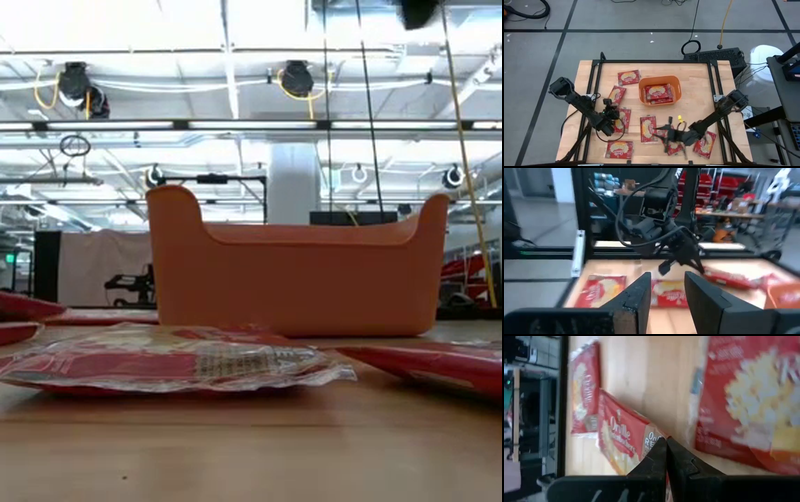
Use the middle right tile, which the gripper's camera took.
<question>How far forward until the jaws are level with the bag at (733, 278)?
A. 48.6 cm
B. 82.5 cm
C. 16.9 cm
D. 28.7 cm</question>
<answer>D</answer>
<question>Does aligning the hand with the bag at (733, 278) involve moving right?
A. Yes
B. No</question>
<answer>A</answer>
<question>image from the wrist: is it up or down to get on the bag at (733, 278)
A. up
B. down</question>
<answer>B</answer>
